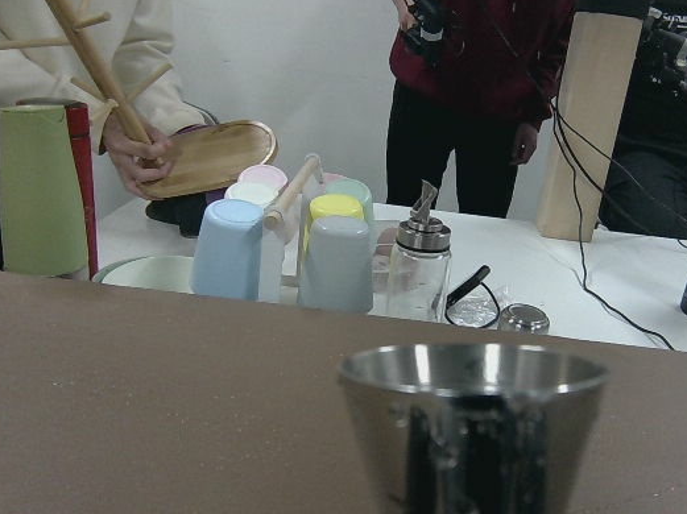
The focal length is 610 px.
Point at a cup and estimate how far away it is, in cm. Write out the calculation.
Pixel: (227, 257)
Endpoints: (196, 245), (260, 251)
Size in pixels = √((260 − 196)² + (251 − 245)²) = 64 px
True size ≈ 6.0 cm
Distance from the camera = focal length × true size / size in pixels = 610 × 6.0 / 64 = 57.2 cm
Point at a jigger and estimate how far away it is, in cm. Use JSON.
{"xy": [472, 431], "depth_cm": 20.2}
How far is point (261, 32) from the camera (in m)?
2.175
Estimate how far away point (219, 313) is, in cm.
49.9
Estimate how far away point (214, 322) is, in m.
0.485
